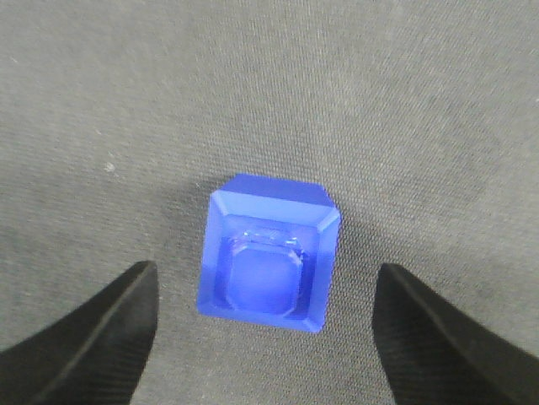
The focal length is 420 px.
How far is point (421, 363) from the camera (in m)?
0.088
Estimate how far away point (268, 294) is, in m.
0.127
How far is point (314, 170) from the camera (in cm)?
20.8
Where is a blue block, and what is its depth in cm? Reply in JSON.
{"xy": [272, 228], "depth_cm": 13.8}
